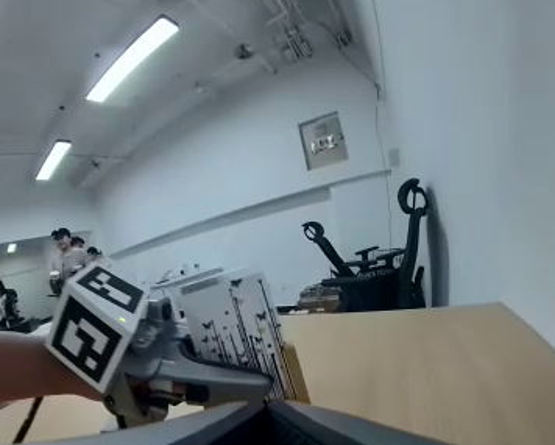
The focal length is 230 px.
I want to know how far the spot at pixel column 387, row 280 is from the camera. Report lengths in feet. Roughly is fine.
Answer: around 4 feet
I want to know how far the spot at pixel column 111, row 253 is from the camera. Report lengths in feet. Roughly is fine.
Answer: around 15 feet
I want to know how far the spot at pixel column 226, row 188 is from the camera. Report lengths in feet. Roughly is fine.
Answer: around 10 feet
